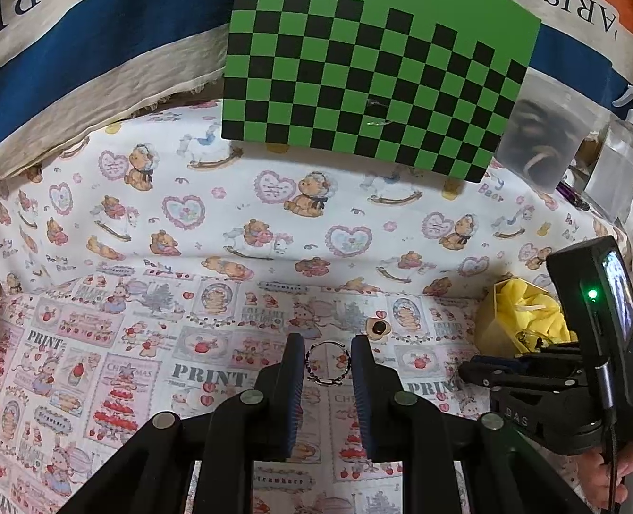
Prompt: Which is at less depth: the spot at pixel [160, 194] or the spot at pixel [324, 147]?
Response: the spot at pixel [324, 147]

Prompt: Would the spot at pixel [224, 94] be more than 20 cm from the camera in this shot?
Response: no

Prompt: In this image, which is closer: the spot at pixel [225, 310] or the spot at pixel [342, 473]?
Response: the spot at pixel [342, 473]

Prompt: Which one's further back, the spot at pixel [330, 139] or the spot at pixel [147, 304]?
Response: the spot at pixel [147, 304]

